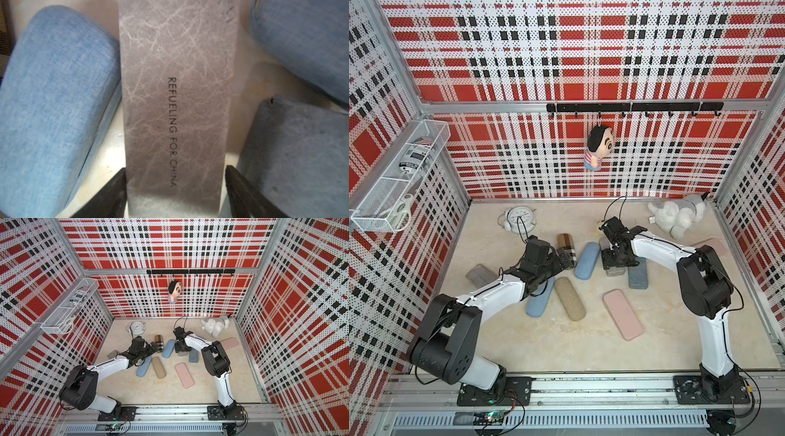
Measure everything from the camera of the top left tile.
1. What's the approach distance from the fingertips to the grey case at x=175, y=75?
0.8 cm
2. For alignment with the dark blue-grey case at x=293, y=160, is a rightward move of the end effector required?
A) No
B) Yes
B
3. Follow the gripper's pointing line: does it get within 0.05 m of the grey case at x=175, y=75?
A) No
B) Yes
A
